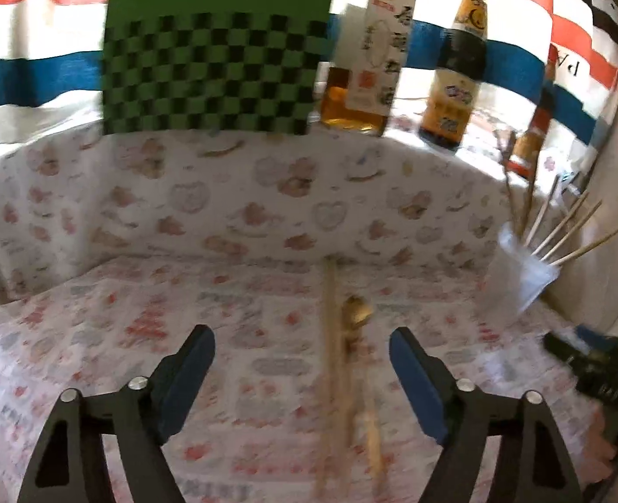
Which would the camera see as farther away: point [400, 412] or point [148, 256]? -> Point [148, 256]
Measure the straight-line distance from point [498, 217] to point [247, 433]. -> Approximately 38.0 centimeters
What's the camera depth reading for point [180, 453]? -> Approximately 12.0 centimeters
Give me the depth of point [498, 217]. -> Approximately 30.3 centimeters
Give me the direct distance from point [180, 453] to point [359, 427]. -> Approximately 12.3 centimeters
